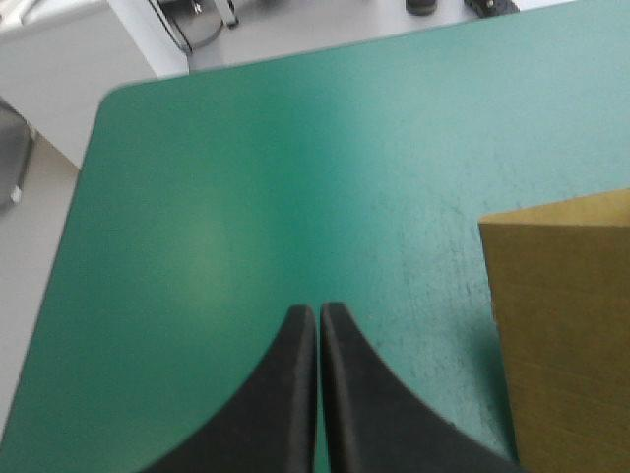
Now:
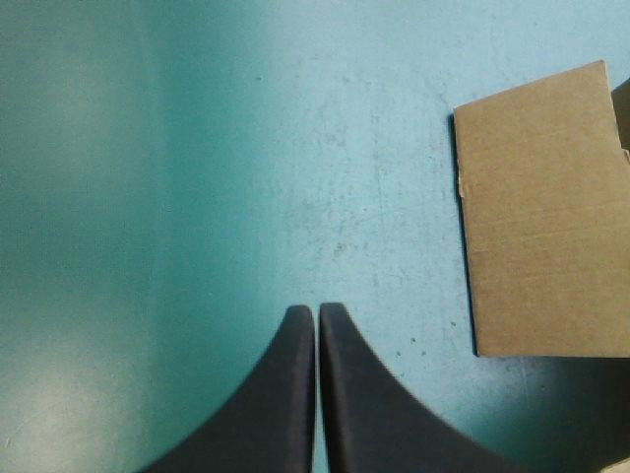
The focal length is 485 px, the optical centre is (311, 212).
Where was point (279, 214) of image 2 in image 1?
hidden
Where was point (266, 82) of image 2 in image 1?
[311, 219]
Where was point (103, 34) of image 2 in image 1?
[198, 205]
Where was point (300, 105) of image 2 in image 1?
[339, 233]
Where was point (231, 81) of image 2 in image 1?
[286, 222]
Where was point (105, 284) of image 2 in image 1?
[197, 389]
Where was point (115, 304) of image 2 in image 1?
[204, 406]
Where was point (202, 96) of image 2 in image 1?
[265, 237]
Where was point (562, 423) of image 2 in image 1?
out of view
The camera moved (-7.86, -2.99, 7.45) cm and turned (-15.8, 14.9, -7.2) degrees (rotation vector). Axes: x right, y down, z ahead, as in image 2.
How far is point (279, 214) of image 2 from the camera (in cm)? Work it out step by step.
In image 1: hidden, so can't triangulate
Depth ≈ 34.1 cm
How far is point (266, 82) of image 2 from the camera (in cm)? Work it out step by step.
In image 1: (311, 219)
Lens distortion: small
Without the rotation = (311, 219) rotated by (15.8, -14.9, 7.2) degrees = (187, 71)
Disparity in x = 187 − 266 = -79 px
Pixels from centre = 187 − 311 = -124 px
Depth = (focal length × move right − pixels from centre × move ahead) / disparity = (485 × (-7.86) − (-124) × 7.45) / (-79) = (-3812.1 − (-923.8)) / (-79) = -2888.3 / (-79) = 36.6 cm
